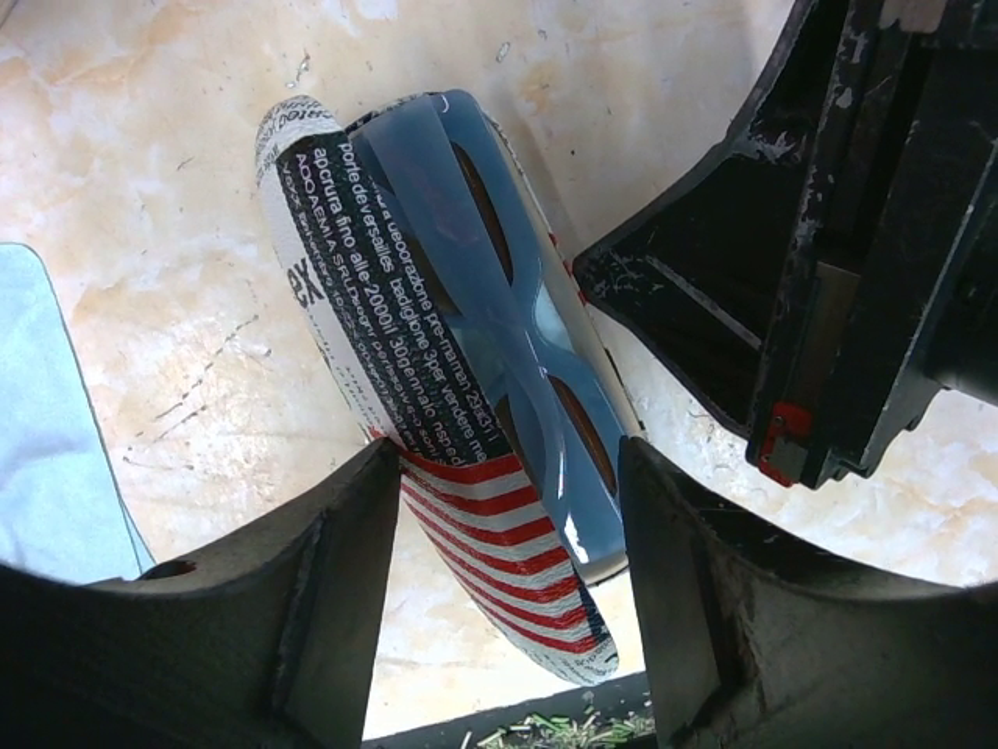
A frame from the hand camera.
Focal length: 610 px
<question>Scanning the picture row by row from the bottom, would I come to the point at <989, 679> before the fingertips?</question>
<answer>yes</answer>
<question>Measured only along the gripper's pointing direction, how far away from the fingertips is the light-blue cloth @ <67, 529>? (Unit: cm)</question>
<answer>0.9 cm</answer>
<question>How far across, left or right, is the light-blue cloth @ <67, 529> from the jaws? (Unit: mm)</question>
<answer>left by 151 mm</answer>
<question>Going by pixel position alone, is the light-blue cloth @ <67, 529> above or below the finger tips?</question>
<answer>below</answer>
